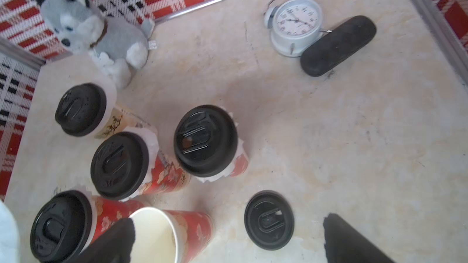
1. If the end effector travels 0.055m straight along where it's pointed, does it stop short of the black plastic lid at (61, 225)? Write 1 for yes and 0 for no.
1
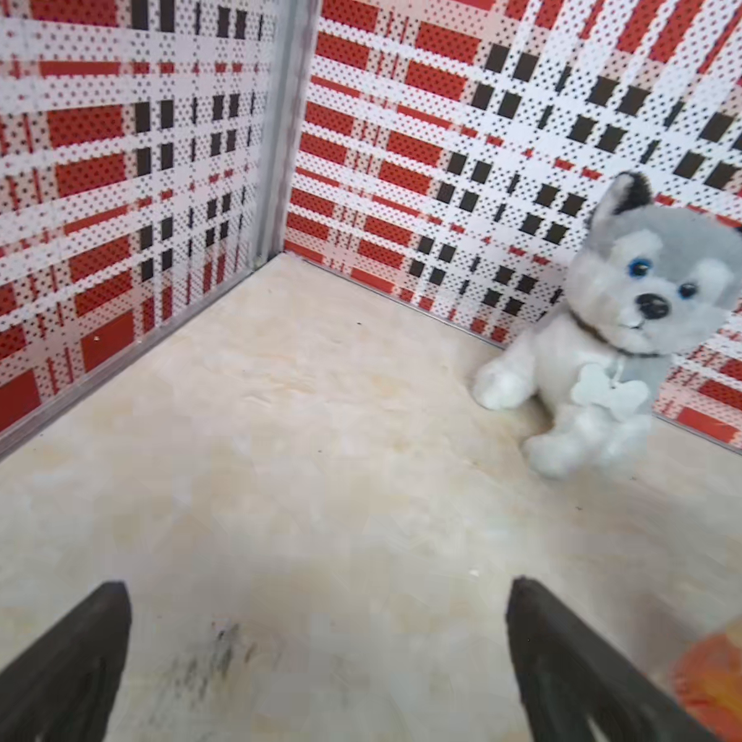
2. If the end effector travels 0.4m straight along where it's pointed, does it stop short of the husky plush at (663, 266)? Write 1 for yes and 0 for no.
0
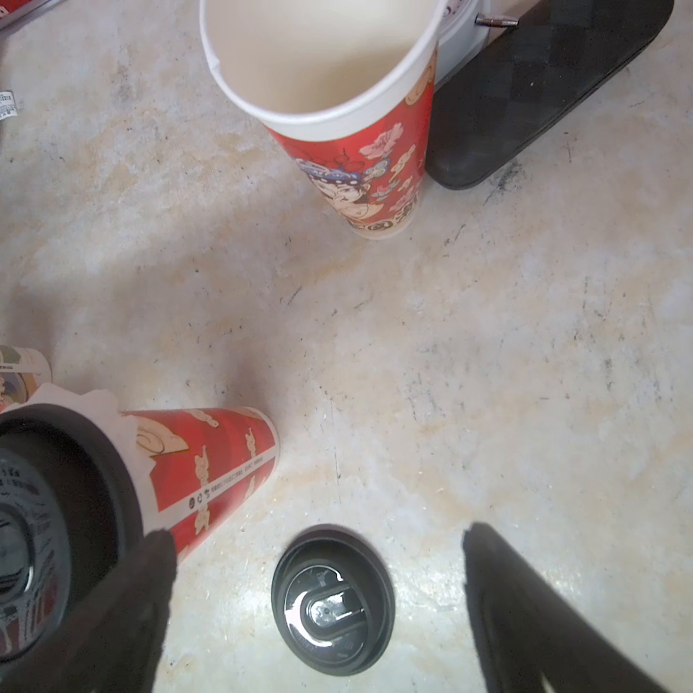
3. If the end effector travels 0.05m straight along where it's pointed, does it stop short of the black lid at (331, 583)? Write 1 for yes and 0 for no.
1
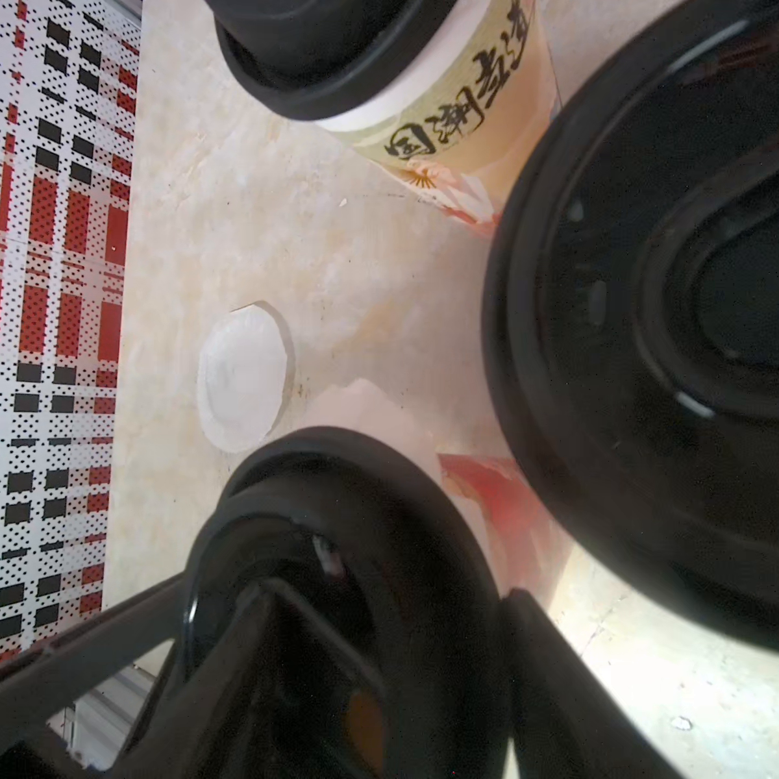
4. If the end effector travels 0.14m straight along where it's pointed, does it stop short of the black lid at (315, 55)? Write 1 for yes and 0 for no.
0
